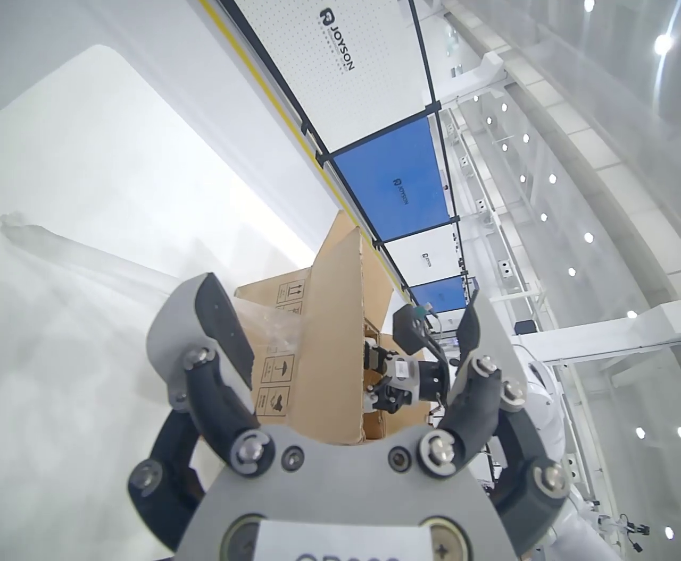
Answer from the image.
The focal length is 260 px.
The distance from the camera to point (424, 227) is 3.23 m.
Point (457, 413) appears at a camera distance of 0.07 m.
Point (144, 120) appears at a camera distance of 0.36 m.
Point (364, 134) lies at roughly 2.27 m from the camera.
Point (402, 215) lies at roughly 3.09 m from the camera.
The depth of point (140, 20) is 1.03 m.
